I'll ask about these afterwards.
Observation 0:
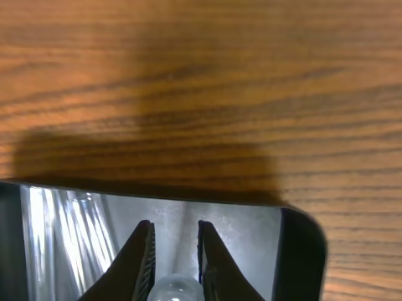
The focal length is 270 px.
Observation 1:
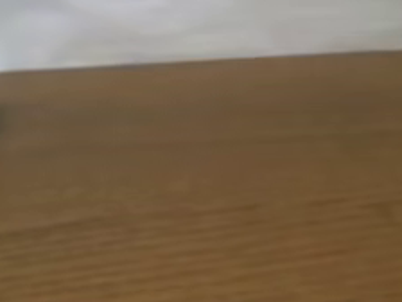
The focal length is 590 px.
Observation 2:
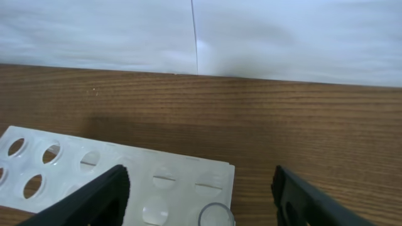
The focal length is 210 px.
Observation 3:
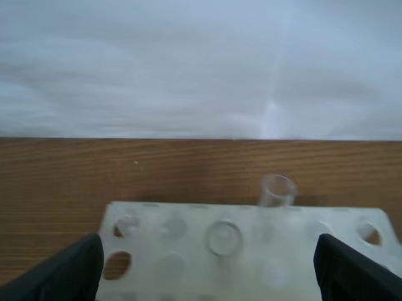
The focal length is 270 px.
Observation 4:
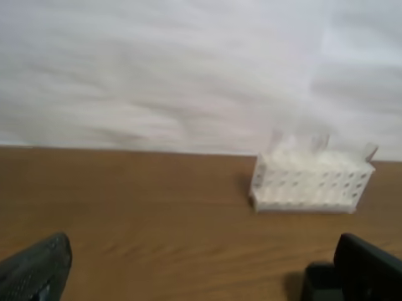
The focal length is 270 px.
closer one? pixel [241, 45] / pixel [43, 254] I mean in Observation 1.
pixel [43, 254]
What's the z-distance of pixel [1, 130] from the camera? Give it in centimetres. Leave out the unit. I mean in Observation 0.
17.4
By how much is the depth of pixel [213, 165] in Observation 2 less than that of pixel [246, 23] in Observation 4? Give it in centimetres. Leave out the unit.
35.4
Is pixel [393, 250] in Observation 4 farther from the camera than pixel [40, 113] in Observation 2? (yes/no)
yes
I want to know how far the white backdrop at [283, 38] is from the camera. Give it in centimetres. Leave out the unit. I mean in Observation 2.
23.4
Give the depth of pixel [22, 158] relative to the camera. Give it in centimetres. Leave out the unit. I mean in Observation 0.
17.6
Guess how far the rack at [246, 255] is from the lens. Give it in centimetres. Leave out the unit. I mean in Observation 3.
16.0
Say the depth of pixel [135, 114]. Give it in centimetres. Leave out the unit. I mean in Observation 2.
27.4
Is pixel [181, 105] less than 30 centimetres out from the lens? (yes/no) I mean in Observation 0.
yes
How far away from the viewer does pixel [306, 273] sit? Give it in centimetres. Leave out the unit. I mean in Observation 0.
14.7
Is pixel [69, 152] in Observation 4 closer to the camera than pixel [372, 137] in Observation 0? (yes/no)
no
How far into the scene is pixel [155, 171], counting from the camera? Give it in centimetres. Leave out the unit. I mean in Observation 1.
46.2
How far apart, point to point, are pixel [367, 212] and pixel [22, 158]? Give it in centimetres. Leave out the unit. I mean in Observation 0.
22.3
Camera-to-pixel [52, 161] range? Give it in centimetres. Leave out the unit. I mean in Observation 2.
15.0
